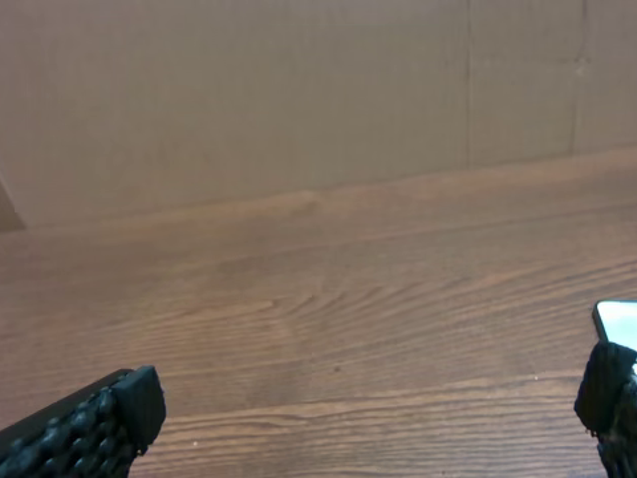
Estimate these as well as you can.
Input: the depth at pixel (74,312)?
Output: About 18.1 inches
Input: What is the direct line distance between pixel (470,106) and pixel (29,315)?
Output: About 22.3 inches
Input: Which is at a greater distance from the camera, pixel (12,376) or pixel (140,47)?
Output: Pixel (140,47)
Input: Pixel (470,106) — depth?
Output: About 21.8 inches
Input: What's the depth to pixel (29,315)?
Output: About 18.5 inches
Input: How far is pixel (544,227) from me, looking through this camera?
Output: About 16.9 inches
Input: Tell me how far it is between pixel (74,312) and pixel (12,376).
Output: About 3.2 inches
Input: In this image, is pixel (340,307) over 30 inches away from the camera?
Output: No
